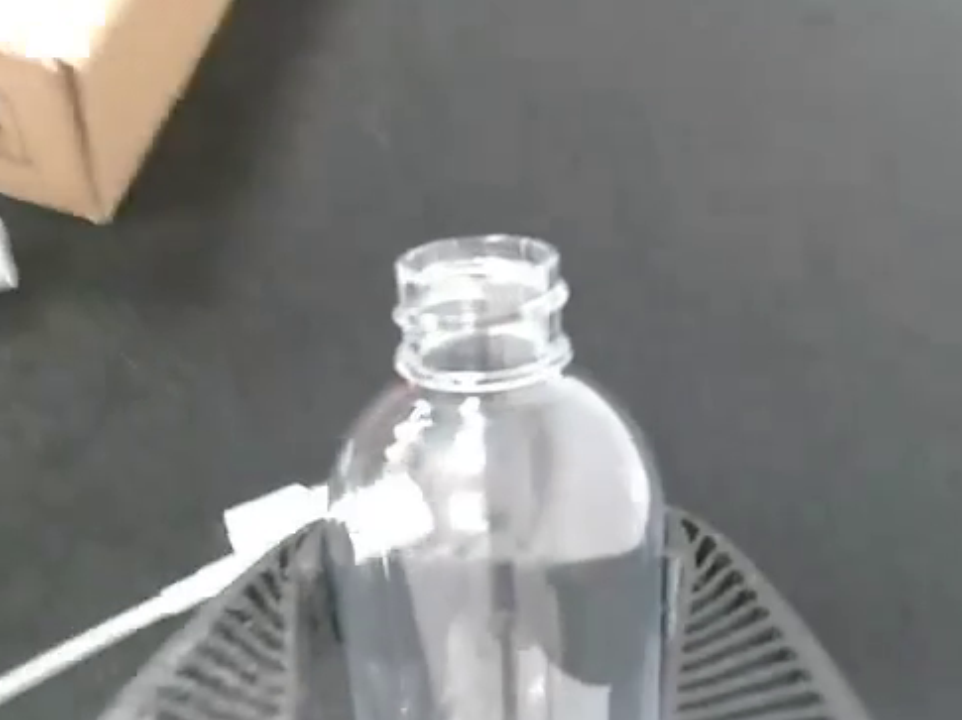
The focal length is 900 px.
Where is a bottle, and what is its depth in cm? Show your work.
Pixel: (498, 500)
Edge pixels: (331, 565), (661, 556)
Size in the image = sqrt((661 - 331)**2 + (565 - 556)**2) = 330 px
True size ~ 4.2 cm
Distance from the camera = focal length * true size / size in the image = 900 * 4.2 / 330 = 11.5 cm
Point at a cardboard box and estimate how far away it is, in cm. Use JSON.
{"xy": [44, 50], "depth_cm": 19.0}
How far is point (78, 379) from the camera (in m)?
0.208
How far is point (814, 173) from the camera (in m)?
0.283
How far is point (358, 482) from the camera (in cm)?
11.3
